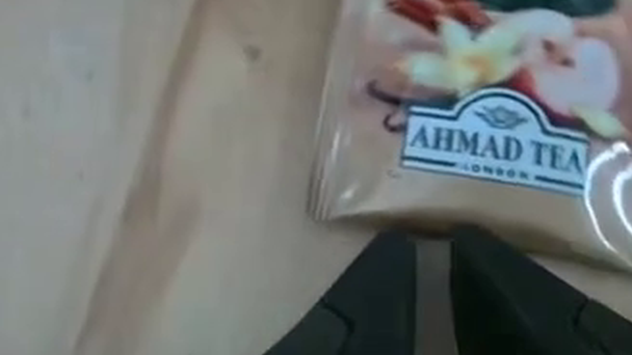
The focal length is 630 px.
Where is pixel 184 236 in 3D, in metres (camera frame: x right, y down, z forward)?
(-0.024, 0.010, 0.116)

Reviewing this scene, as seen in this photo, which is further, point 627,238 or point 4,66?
point 4,66

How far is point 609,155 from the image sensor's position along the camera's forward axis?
112 mm

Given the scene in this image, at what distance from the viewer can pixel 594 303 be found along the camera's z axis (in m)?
0.07

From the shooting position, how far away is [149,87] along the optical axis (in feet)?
0.41

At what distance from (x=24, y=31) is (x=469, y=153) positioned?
0.308ft

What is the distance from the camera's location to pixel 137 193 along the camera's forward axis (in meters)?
0.12

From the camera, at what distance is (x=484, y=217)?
0.11 m

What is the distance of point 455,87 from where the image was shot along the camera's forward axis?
0.12m

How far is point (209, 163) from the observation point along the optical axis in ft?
0.39

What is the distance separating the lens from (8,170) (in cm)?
12.4

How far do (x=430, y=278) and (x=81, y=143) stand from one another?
0.07 metres

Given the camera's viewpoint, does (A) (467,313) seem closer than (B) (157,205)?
Yes

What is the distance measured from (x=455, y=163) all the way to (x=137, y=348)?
64 millimetres

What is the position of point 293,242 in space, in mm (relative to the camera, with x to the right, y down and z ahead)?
(-4, 11, 114)

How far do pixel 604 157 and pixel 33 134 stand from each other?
10.9 centimetres

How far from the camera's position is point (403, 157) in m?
0.12

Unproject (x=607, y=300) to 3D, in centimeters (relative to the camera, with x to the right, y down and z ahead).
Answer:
(5.1, 2.1, 10.6)

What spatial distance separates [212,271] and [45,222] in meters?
0.03

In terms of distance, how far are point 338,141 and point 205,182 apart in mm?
26
